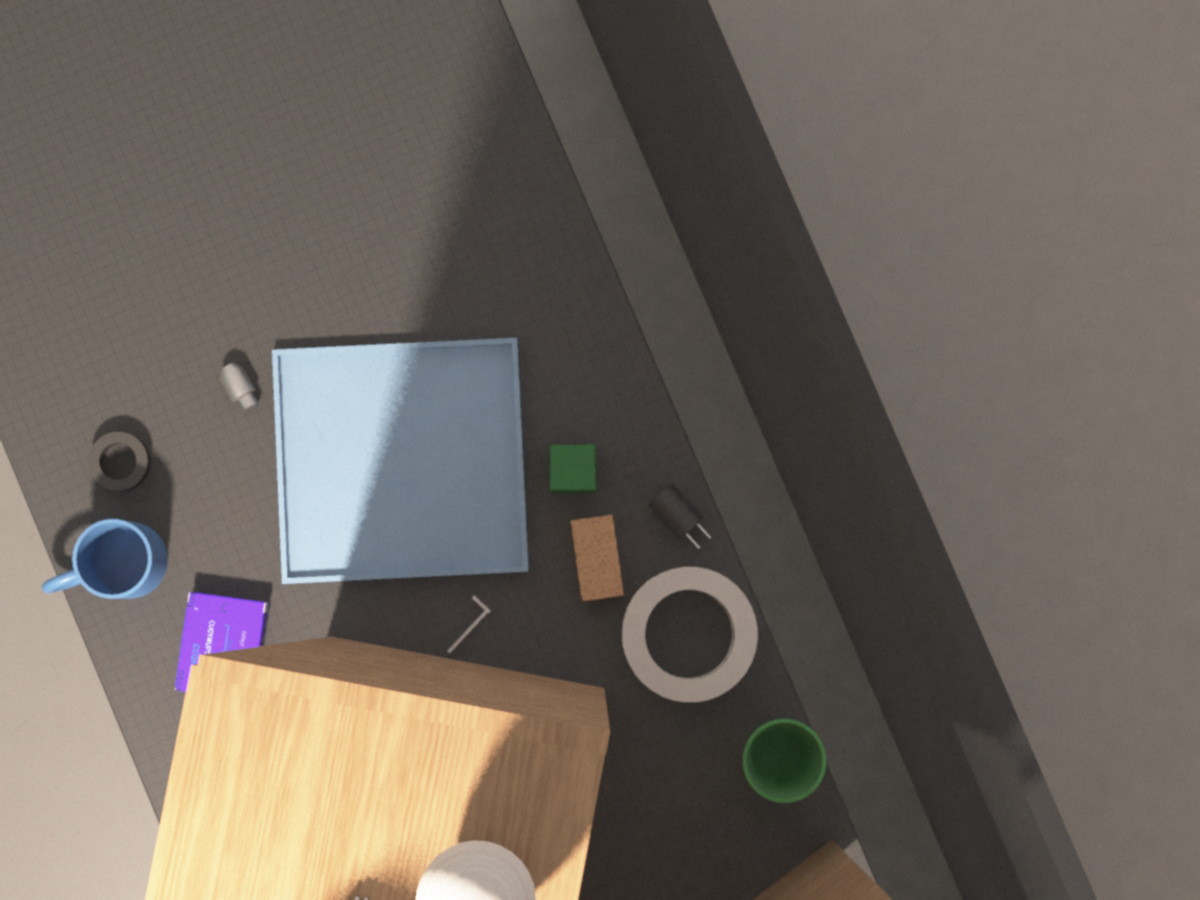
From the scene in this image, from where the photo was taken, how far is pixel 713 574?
86.86 inches

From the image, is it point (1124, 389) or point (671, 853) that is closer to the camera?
point (671, 853)

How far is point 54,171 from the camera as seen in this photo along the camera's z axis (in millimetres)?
2273

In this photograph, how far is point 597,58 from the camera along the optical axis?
3128mm

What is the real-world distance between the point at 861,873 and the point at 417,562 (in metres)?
0.50

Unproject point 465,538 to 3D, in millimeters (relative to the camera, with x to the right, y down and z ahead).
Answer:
(-116, 76, 2252)

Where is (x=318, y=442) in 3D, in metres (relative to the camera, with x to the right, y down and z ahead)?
(-0.243, -0.006, 2.257)

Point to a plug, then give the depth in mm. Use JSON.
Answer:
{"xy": [238, 386], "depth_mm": 2240}

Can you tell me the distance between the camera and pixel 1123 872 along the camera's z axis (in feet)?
10.09

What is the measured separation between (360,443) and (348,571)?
0.363ft

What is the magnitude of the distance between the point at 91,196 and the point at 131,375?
16.0 centimetres

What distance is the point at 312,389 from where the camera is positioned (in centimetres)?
225.9

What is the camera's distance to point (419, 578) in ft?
7.39

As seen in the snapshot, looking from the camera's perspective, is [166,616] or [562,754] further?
[166,616]

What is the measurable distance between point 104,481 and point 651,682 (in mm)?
498

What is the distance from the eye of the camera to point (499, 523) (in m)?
2.25

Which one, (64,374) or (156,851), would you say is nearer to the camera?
(156,851)

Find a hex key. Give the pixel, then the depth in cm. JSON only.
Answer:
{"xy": [472, 625], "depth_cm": 224.7}

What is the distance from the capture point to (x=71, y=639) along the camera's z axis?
3.09 m
